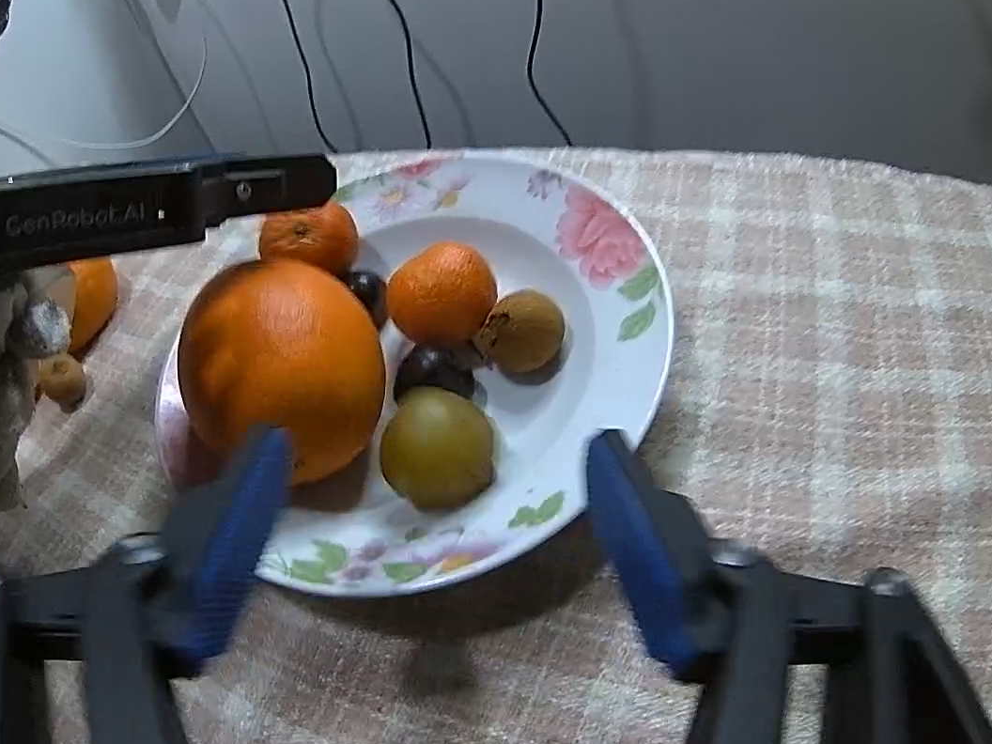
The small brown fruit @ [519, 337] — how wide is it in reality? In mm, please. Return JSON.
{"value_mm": 25}
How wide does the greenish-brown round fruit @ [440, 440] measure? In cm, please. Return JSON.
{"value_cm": 3.2}
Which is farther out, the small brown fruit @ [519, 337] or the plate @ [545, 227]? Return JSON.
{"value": "plate"}
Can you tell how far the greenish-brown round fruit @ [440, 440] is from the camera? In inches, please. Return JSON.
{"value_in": 6.0}
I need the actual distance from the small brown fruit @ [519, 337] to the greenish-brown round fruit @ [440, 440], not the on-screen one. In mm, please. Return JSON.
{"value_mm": 44}
